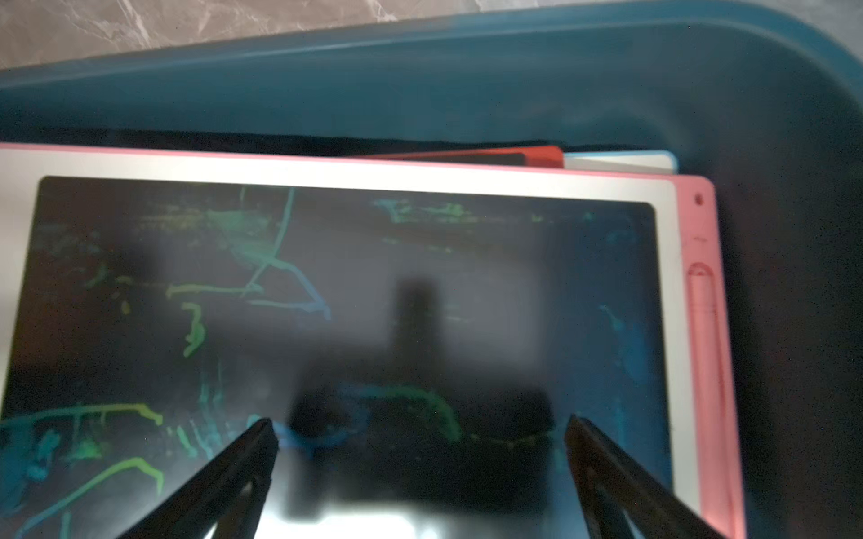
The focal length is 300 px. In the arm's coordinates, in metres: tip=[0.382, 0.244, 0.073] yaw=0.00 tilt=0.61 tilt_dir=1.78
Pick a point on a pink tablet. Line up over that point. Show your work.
Pink tablet: pixel (415, 309)
Spot straight below the gripper: (427, 425)
Error right in the image ≈ -0.005 m
Error up in the image ≈ 0.037 m
Image right, in the arm's axes = (cos(yaw), sin(yaw)) = (cos(0.00), sin(0.00)) = (1.000, 0.000)
Image up, in the arm's axes = (-sin(yaw), cos(yaw)) = (0.000, 1.000)
Move = error right × image right + error up × image up = -0.005 × (1.000, 0.000) + 0.037 × (0.000, 1.000) = (-0.005, 0.037) m
Target = tip + move = (0.382, 0.244) + (-0.005, 0.037) = (0.377, 0.281) m
Length of the move = √((-0.005)² + 0.037²) = 0.037 m
Lined up already (within 0.02 m)? 0.037 ≥ 0.02, so no
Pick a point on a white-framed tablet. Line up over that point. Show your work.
White-framed tablet: pixel (517, 199)
Spot straight below the gripper: (427, 425)
Error right in the image ≈ 0.033 m
Error up in the image ≈ 0.076 m
Image right, in the arm's axes = (cos(yaw), sin(yaw)) = (cos(0.00), sin(0.00)) = (1.000, 0.000)
Image up, in the arm's axes = (-sin(yaw), cos(yaw)) = (0.000, 1.000)
Move = error right × image right + error up × image up = 0.033 × (1.000, 0.000) + 0.076 × (0.000, 1.000) = (0.033, 0.076) m
Target = tip + move = (0.382, 0.244) + (0.033, 0.076) = (0.415, 0.320) m
Length of the move = √(0.033² + 0.076²) = 0.083 m
Lined up already (within 0.02 m)? 0.083 ≥ 0.02, so no
